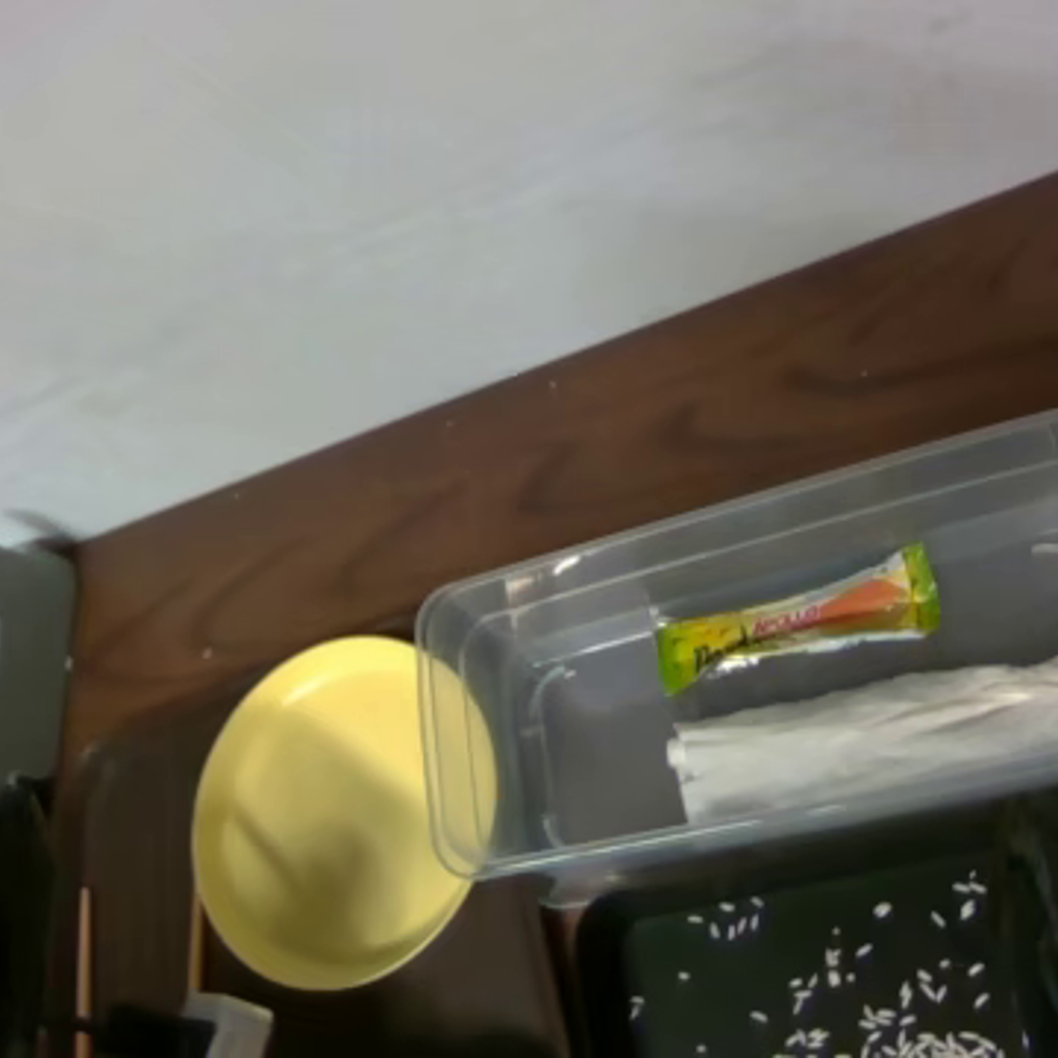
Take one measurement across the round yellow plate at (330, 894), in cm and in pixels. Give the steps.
Physical size ≈ 17.9 cm
Edges: (281, 668), (355, 983)
Apparent size = √((355 - 281)² + (983 - 668)²) = 324 px
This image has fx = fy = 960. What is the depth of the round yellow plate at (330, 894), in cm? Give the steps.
Distance from the camera = focal length · physical size / apparent size = 960 · 17.9 / 324 = 53.0 cm
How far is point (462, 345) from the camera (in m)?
0.59
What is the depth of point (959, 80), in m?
0.47
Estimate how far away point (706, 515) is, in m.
0.45
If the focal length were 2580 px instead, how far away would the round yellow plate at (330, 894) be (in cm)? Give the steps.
Distance from the camera = focal length · physical size / apparent size = 2580 · 17.9 / 324 = 142.5 cm
